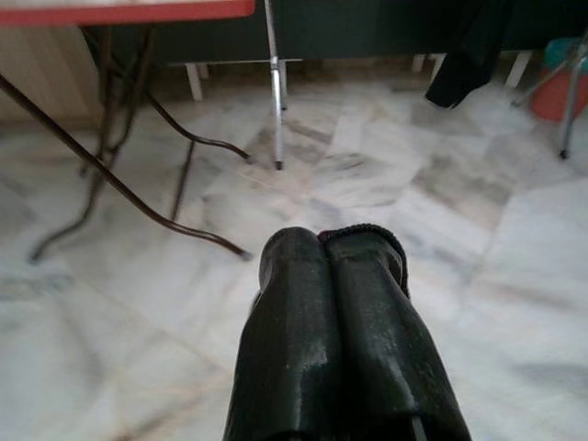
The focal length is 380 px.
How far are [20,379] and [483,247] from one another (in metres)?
1.202

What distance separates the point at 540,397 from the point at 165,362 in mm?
832

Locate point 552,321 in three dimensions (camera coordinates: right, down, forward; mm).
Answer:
(622, 252, 903)

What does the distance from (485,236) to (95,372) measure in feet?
3.538

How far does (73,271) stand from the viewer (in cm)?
100.9

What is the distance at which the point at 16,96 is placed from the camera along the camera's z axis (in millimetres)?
751

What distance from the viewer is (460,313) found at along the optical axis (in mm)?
921

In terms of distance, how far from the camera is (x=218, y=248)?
3.525ft

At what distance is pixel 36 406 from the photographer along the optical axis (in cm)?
79.6

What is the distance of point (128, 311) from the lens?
0.926 m

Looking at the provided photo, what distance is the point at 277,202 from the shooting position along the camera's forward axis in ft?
3.980

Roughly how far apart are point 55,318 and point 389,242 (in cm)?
104.9

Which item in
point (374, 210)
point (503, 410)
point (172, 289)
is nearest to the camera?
point (503, 410)

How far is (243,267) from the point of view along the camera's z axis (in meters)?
1.025

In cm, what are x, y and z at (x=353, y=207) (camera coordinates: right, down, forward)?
(17.8, -3.4, 119.1)

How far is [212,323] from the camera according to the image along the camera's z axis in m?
0.907

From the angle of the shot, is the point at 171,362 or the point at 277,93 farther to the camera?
the point at 277,93

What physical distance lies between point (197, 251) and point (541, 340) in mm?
903

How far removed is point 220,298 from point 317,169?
597 mm

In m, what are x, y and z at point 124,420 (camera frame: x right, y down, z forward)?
(-0.363, 0.425, 0.776)

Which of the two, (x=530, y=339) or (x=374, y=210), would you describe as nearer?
(x=530, y=339)

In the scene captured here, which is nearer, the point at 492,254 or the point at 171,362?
the point at 171,362

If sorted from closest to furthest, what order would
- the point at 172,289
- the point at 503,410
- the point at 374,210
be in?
the point at 503,410 → the point at 172,289 → the point at 374,210
